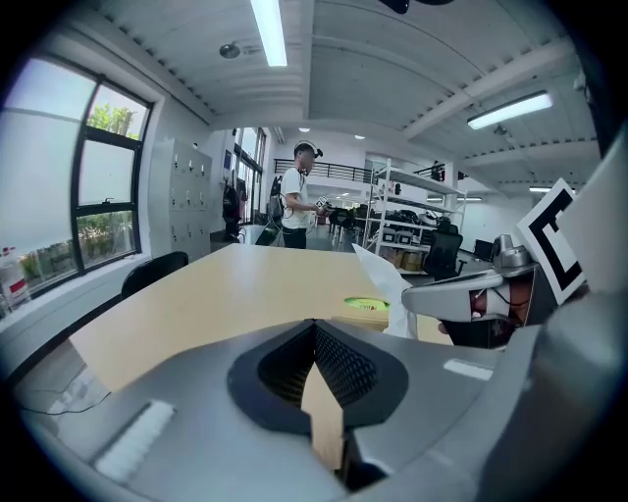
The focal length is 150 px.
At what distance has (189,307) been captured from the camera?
0.965ft

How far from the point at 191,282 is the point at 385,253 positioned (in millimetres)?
2728

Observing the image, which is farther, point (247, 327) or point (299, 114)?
point (299, 114)

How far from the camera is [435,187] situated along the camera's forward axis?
223.0cm

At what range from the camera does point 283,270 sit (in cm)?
61.6

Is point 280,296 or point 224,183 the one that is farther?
point 224,183

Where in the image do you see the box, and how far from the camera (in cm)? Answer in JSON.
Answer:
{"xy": [366, 309], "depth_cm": 25.8}

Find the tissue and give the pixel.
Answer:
[387,286]

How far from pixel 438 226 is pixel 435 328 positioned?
2384mm

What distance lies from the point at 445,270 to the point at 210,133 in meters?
4.548

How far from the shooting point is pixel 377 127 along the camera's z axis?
2132mm

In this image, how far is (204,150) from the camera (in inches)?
80.29

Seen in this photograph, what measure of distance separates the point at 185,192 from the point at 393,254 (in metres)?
3.185

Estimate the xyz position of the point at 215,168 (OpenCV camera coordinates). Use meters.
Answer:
(-2.037, -1.677, 2.503)

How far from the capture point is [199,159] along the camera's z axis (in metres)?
1.556

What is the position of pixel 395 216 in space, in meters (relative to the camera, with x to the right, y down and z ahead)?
(1.310, -0.531, 2.174)

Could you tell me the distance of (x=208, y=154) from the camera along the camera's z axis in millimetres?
2182

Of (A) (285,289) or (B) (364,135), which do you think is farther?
(B) (364,135)

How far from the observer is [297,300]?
411mm
